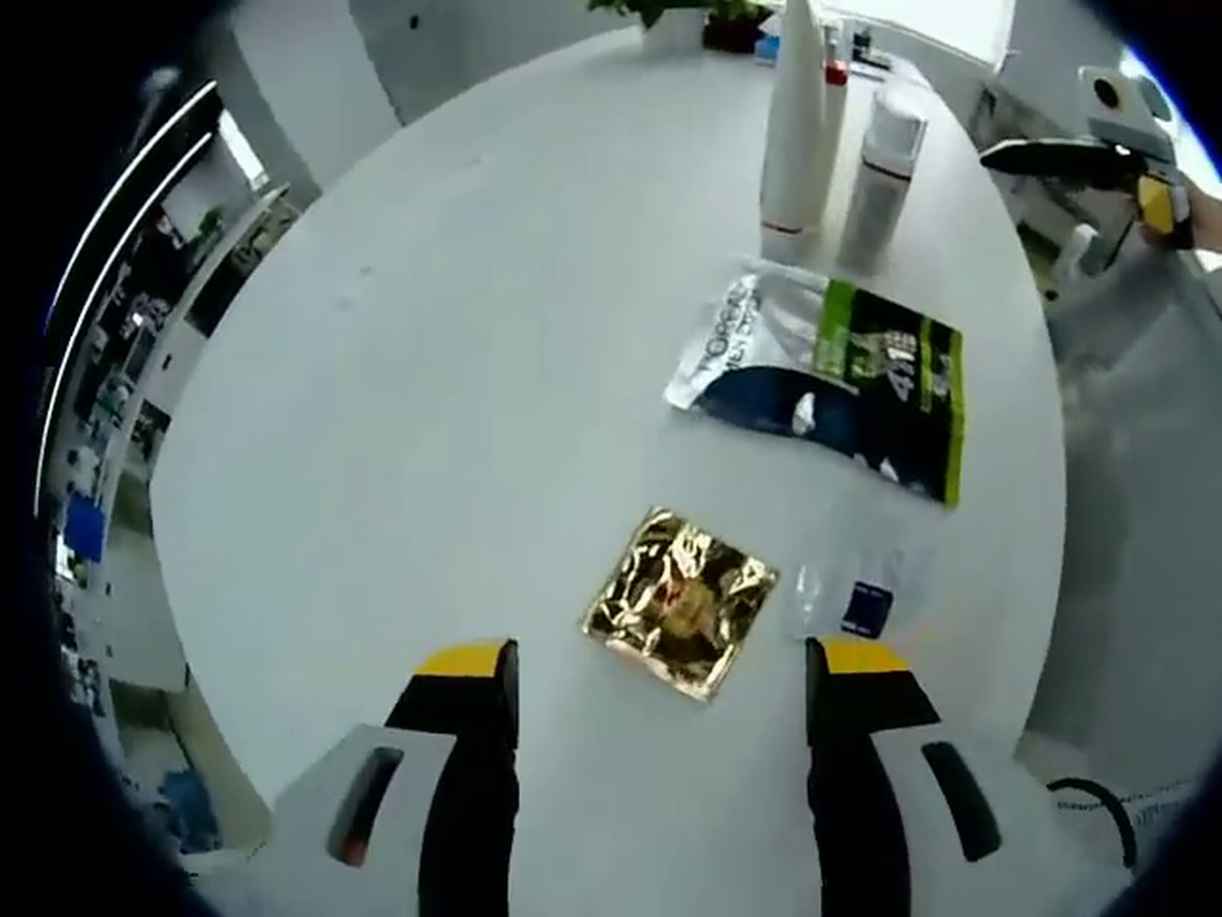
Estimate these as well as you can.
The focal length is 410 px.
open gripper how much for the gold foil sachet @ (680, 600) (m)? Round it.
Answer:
The gold foil sachet @ (680, 600) is roughly 0.06 metres across.
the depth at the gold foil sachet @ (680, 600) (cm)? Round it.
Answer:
The camera sees the gold foil sachet @ (680, 600) at a depth of 16 centimetres.
